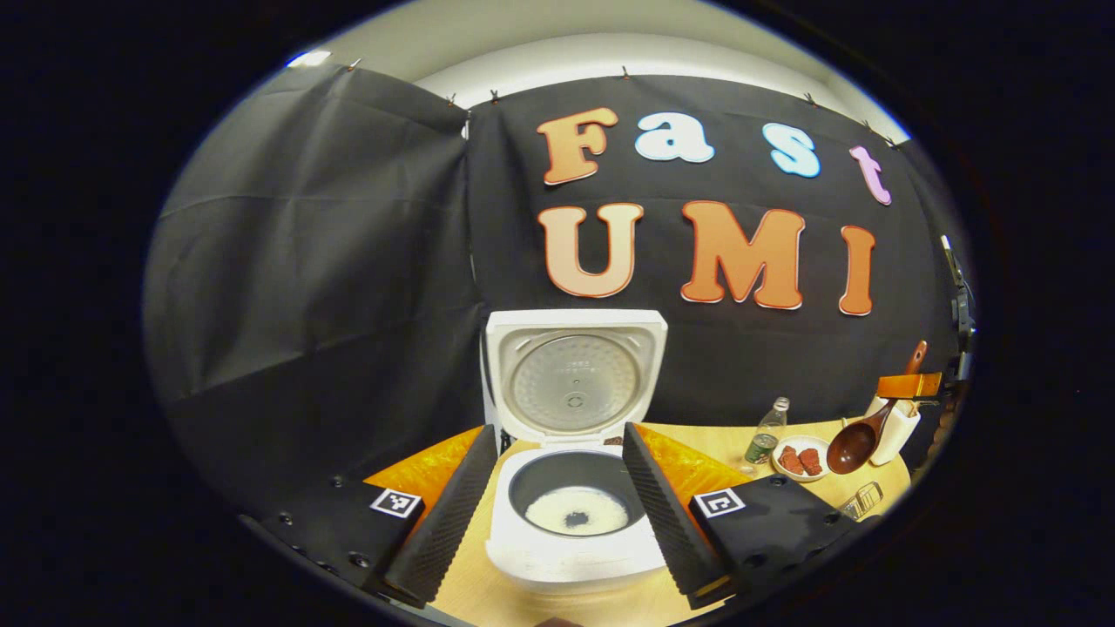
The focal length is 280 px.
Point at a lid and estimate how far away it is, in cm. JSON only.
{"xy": [575, 360], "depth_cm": 36.6}
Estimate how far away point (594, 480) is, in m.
0.41
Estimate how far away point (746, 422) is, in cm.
65.4
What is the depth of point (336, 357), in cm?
49.5
